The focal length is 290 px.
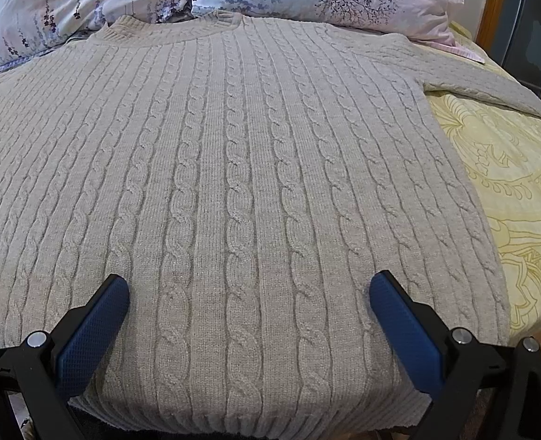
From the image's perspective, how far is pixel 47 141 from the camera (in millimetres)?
162

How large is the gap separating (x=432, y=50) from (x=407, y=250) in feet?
1.242

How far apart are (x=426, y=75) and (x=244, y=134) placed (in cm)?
21.3

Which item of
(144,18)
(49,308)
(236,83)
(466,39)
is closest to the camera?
(49,308)

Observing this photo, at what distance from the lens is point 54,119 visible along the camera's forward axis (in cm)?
18.0

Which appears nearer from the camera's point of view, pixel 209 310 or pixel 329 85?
pixel 209 310

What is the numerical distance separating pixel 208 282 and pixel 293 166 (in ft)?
0.251

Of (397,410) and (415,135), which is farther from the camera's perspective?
(415,135)

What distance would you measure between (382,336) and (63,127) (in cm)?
24.3

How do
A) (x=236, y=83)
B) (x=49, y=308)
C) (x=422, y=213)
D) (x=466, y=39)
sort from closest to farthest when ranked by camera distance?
(x=49, y=308)
(x=422, y=213)
(x=236, y=83)
(x=466, y=39)

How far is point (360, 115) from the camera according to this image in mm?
187

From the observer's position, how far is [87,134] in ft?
0.549

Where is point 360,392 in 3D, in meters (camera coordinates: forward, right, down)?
(0.090, 0.034, 0.064)

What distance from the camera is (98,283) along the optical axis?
105mm

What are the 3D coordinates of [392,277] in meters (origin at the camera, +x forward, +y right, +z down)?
(0.105, 0.048, 0.023)

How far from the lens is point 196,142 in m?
0.160

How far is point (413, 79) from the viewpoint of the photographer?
22.4cm

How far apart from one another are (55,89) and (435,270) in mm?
348

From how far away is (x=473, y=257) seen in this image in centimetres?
12.0

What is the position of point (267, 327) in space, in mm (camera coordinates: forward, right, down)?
(103, -1, 40)

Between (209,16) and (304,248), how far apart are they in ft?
1.177

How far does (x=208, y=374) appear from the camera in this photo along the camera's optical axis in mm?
91

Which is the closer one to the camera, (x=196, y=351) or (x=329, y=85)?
(x=196, y=351)
